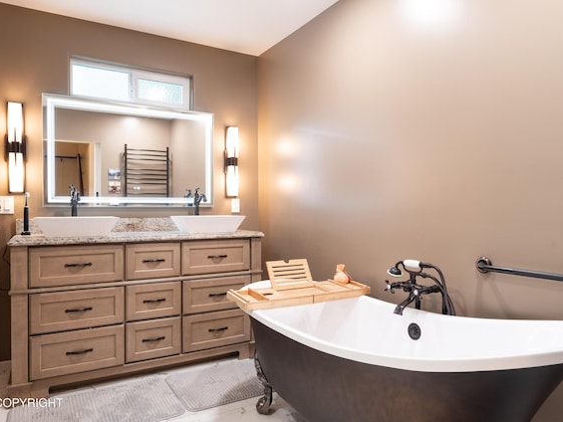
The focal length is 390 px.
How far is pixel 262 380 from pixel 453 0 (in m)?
2.27

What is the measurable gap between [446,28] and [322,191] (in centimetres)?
134

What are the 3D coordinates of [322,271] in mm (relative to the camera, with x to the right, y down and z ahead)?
(314, 465, 3022)

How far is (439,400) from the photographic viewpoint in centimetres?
129

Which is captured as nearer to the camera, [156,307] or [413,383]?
[413,383]

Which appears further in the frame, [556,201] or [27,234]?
[27,234]

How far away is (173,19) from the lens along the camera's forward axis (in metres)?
3.02

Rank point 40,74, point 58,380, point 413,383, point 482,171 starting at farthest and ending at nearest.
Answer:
1. point 40,74
2. point 58,380
3. point 482,171
4. point 413,383

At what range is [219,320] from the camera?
9.55 feet

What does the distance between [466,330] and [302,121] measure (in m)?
2.01

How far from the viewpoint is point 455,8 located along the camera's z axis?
2011 millimetres

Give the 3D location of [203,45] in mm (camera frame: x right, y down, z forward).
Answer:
(-702, -1496, 3512)

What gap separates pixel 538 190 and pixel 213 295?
6.97 ft

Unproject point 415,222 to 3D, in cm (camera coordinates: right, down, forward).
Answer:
(76, 7, 224)

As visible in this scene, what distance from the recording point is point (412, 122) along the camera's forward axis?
7.41 ft

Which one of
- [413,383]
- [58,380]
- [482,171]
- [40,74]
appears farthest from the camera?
[40,74]

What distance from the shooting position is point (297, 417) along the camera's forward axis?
7.28ft

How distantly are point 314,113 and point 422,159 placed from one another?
1088 mm

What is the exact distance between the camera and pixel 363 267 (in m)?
2.63

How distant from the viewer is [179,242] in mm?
2768

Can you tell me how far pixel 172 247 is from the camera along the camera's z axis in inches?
108

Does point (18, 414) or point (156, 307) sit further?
point (156, 307)

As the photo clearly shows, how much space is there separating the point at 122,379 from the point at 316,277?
5.13 ft
